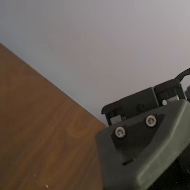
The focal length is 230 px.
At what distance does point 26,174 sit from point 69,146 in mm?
125

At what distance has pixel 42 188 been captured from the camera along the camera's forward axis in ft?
1.413

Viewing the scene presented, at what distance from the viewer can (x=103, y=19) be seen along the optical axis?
62.2 cm

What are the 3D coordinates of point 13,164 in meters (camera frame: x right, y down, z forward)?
(-0.131, 0.112, 0.439)

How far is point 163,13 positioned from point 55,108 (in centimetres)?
35.8

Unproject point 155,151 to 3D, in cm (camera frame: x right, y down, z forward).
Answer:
(2.7, 2.4, 9.7)

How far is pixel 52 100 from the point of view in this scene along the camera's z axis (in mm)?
639

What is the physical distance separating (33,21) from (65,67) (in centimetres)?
13.7

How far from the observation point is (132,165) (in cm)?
9.7

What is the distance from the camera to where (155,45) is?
1.968 ft

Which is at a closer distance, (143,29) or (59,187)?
(59,187)

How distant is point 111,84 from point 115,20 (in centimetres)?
16.6

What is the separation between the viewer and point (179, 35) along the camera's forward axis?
571mm

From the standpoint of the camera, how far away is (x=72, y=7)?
639 mm

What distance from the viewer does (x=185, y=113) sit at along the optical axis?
0.126m

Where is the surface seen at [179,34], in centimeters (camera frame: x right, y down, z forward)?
(22.3, -14.9, 56.9)

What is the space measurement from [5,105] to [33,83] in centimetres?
12.6

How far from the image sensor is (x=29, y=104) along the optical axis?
578mm

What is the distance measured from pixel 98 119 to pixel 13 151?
280 millimetres
